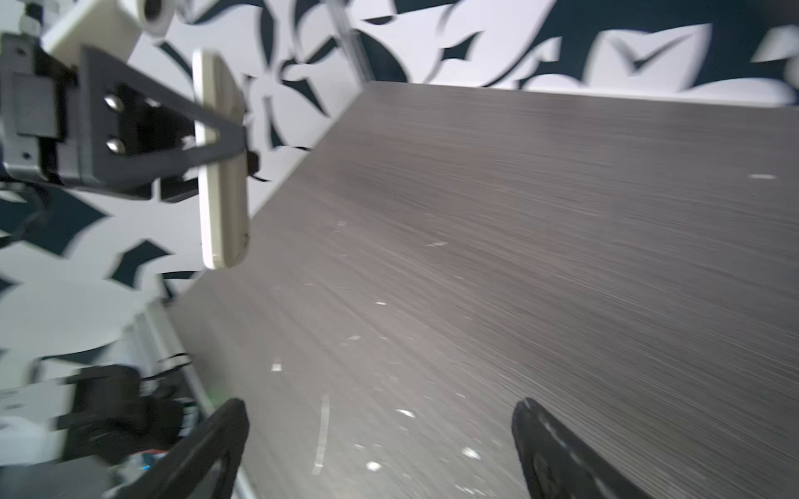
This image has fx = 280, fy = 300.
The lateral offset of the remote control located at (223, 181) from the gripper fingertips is 10 cm left.
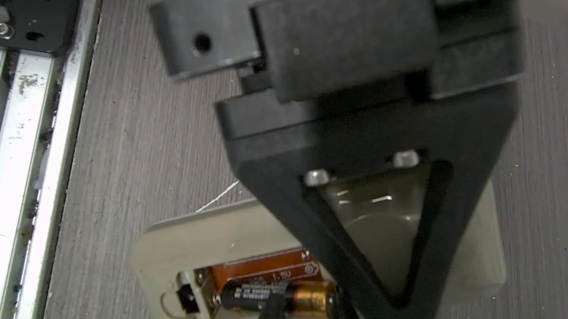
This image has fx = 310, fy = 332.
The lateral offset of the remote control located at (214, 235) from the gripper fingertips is 3 cm left.
